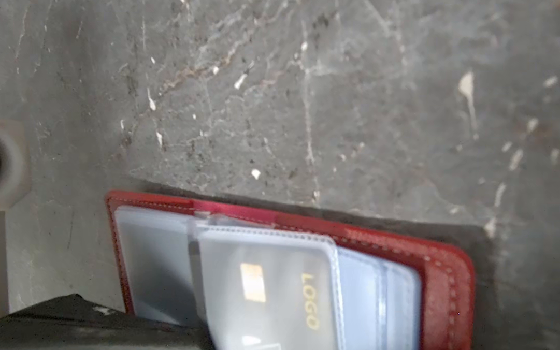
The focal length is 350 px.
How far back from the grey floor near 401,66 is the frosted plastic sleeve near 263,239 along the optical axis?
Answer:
The depth gap between the grey floor near 401,66 and the farther frosted plastic sleeve near 263,239 is 26mm.
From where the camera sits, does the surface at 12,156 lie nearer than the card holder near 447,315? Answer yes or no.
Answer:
No
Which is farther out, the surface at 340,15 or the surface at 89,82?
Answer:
In this photo, of the surface at 340,15 and the surface at 89,82, the more distant one is the surface at 89,82.
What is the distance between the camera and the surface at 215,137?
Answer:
Relative to the camera, the surface at 215,137 sits at a depth of 124mm.
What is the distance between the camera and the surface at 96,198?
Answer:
Relative to the camera, the surface at 96,198 sits at a depth of 205mm.
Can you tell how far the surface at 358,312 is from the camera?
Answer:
From where the picture was taken, the surface at 358,312 is about 80mm away.
